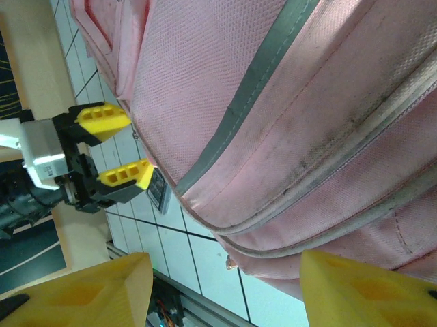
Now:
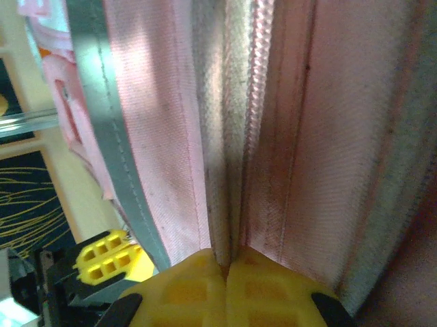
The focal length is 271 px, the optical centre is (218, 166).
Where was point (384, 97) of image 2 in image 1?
out of view
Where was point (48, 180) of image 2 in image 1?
[5, 59]
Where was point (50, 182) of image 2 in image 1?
[7, 62]
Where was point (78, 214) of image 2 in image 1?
[36, 107]
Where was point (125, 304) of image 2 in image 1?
on the gripper
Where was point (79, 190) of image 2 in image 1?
[41, 81]
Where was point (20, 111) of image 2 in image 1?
out of view
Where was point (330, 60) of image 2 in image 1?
out of view
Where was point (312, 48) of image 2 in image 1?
out of view
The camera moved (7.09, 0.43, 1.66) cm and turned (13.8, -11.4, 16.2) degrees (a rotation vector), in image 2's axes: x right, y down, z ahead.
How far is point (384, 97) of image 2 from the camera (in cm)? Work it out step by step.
In image 1: out of view, so can't triangulate
Estimated depth ≈ 5.3 cm
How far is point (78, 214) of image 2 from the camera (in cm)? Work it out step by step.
In image 1: (36, 107)
Lens distortion: small
With the camera's turn undone = (36, 107) rotated by (-13.8, 11.4, -16.2) degrees = (106, 215)
Shift in x = 106 - 78 = 28 px
Pixels from centre = 106 - 218 = -112 px
Depth = (focal length × move right - pixels from centre × move ahead) / shift = (271 × 7.09 - (-112) × 1.66) / 28 = (1921.39 - (-185.92)) / 28 = 2107.31 / 28 = 75.3 cm
